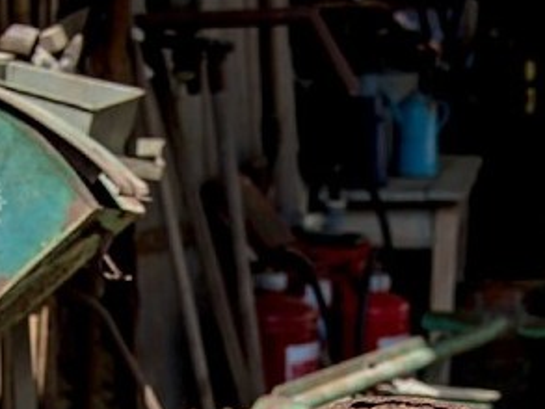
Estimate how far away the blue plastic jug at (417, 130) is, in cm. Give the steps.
Opposite edges: (416, 92), (419, 179)
Physical span: about 35.0 cm
Span in the image = sqrt((419 - 416)^2 + (179 - 92)^2) = 87 px
Focal length: about 1520 px
Distance from the camera = focal length * physical span / span in the image = 1520 * 35.0 / 87 = 611.5 cm
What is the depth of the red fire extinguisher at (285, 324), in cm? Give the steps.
Opposite edges: (269, 272), (281, 384)
Physical span: about 29.1 cm
Span in the image = sqrt((281 - 269)^2 + (384 - 272)^2) = 113 px
Distance from the camera = focal length * physical span / span in the image = 1520 * 29.1 / 113 = 391.4 cm
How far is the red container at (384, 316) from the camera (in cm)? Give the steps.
Opposite edges: (382, 271), (382, 347)
Physical span: about 20.8 cm
Span in the image = 347 - 271 = 76 px
Distance from the camera = focal length * physical span / span in the image = 1520 * 20.8 / 76 = 416.0 cm
